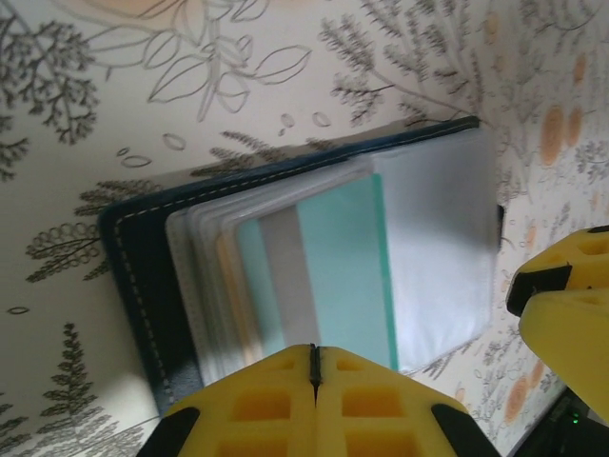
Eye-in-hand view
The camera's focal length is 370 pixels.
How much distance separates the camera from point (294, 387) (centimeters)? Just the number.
7.0
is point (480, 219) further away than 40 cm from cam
No
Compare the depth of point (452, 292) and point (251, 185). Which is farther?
point (452, 292)
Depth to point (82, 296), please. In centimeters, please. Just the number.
8.4
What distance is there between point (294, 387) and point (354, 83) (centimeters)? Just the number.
9.7
